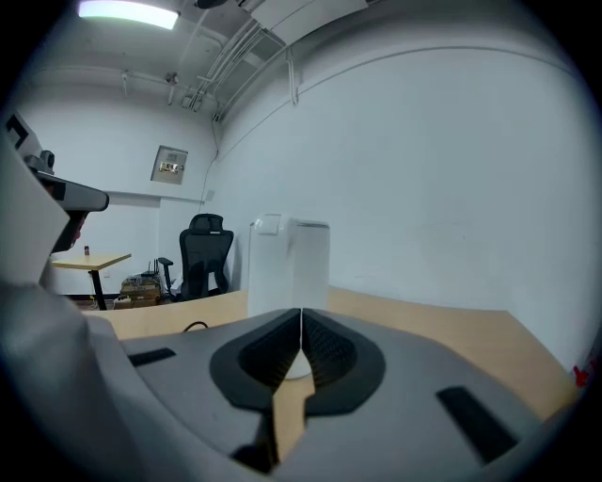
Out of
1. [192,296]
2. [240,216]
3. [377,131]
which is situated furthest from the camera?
[240,216]

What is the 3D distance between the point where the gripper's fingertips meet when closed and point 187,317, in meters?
0.435

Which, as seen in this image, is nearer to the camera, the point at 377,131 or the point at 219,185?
the point at 377,131

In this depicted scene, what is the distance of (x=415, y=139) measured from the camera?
41.9 cm

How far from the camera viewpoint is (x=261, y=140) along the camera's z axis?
108.2 centimetres

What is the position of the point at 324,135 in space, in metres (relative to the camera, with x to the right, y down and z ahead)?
(0.126, -0.603, 0.694)

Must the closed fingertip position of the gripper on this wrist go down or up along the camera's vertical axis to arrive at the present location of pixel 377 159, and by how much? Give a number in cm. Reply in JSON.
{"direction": "up", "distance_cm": 41.1}

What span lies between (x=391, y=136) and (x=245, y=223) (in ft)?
3.911

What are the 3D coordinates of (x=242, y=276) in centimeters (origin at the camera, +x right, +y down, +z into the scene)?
(-55.7, 32.7, 125.4)

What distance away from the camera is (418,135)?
408 millimetres

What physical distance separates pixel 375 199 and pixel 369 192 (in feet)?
0.139

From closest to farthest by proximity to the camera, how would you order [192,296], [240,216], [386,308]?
[386,308] < [192,296] < [240,216]

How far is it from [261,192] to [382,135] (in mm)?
878

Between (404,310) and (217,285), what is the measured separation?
1.296 meters

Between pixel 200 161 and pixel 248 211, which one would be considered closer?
pixel 248 211

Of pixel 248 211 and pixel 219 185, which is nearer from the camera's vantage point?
pixel 248 211

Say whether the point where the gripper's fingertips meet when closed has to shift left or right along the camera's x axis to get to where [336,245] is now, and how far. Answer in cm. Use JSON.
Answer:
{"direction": "right", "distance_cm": 17.2}

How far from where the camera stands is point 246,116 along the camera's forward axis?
51.16 inches

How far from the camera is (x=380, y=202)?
53.7cm

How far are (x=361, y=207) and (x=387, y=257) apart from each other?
238mm

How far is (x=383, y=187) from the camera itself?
20.70 inches

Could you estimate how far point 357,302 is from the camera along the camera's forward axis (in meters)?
0.491

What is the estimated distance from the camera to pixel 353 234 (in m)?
0.617

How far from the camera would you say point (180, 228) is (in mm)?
1612

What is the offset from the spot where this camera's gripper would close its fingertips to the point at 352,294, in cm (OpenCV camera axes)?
(22.2, 17.3, 46.3)

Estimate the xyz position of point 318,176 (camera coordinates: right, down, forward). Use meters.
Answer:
(0.089, -0.350, 0.727)

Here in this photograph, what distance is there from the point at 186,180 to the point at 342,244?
2.226 meters
